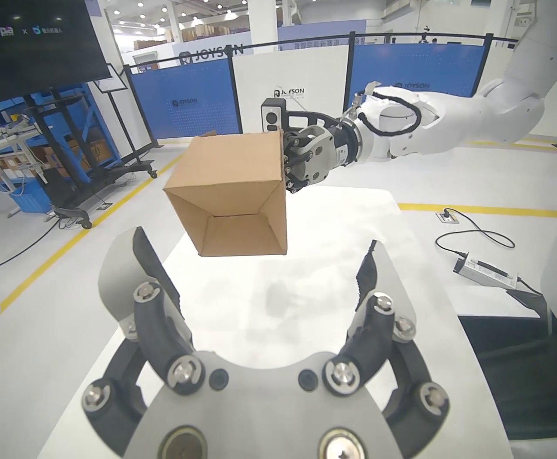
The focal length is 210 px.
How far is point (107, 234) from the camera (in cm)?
164.4
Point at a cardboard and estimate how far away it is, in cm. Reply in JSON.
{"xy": [225, 190], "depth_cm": 14.4}
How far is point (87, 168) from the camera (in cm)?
217.8
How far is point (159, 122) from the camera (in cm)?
312.9
